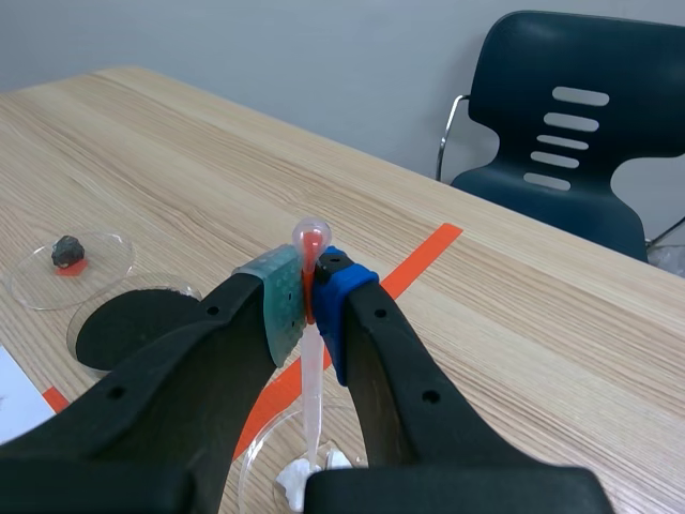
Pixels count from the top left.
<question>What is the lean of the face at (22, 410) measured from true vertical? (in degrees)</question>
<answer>~89°</answer>
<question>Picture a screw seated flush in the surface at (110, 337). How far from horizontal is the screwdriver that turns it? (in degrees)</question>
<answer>~88°</answer>
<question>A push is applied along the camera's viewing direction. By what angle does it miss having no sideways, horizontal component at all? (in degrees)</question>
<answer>~49°</answer>
